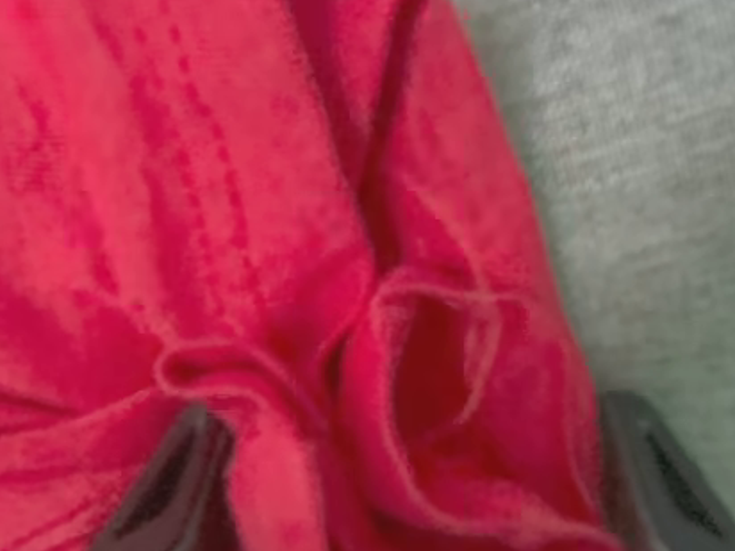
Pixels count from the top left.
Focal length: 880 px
**Question:** Give me the range from the camera to the point at x=693, y=116. Tell me briefly.
**Answer:** It's 8.4 cm away.

**Question:** Depth to the point at x=232, y=191, please. Tell me briefly.
**Answer:** It's 9.1 cm away.

**Question:** Along the viewing direction, how far away is the point at x=97, y=523? Tell me briefly.
**Answer:** It's about 10.0 cm away.

